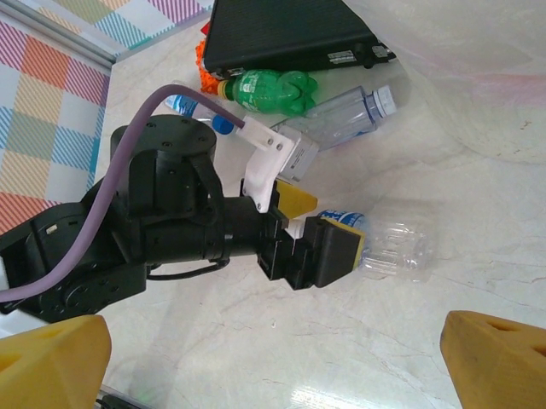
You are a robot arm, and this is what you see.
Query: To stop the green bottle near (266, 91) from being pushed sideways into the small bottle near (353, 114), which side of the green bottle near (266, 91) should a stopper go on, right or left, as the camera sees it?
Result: right
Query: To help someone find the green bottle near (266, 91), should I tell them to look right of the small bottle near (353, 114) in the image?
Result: no
